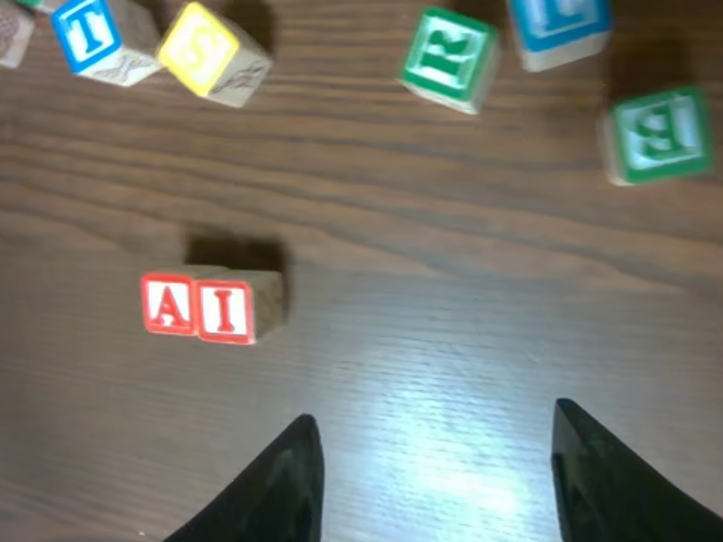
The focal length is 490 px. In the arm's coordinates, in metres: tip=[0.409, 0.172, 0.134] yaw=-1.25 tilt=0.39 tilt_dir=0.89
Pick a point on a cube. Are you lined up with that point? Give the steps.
Cube: pixel (213, 57)
Going straight down, the gripper lands at: (487, 313)
Error right in the image ≈ -0.116 m
Error up in the image ≈ 0.112 m
Image right, in the arm's axes = (cos(yaw), sin(yaw)) = (cos(-1.25), sin(-1.25)) = (0.315, -0.949)
Image up, in the arm's axes = (-sin(yaw), cos(yaw)) = (0.949, 0.315)
Move = error right × image right + error up × image up = -0.116 × (0.315, -0.949) + 0.112 × (0.949, 0.315) = (0.070, 0.145) m
Target = tip + move = (0.409, 0.172) + (0.070, 0.145) = (0.479, 0.317) m
Length of the move = √(0.070² + 0.145²) = 0.161 m
Lined up (within 0.02 m)? 0.161 ≥ 0.02, so no
